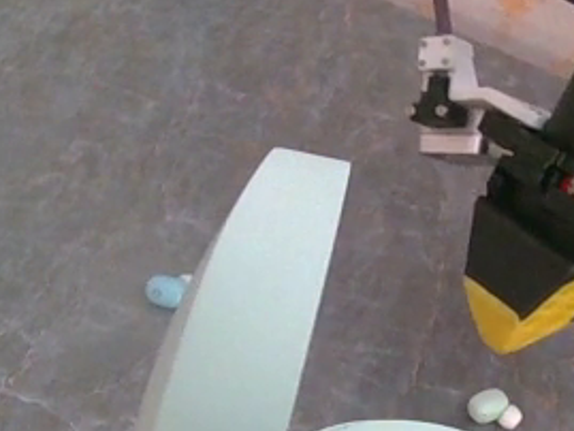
Pixel (235, 350) and pixel (572, 35): how much farther off is the second one in mm? Around 674 mm
Farther one, pixel (122, 344) or pixel (372, 154)? Pixel (372, 154)
Distance from camera to pixel (325, 197): does it exceed 100 mm? No
Work out how far pixel (316, 107) is from the camera's viewpoint. Give it in mm. Around 618 mm
What is the depth value of pixel (449, 338) in mm? Around 448 mm
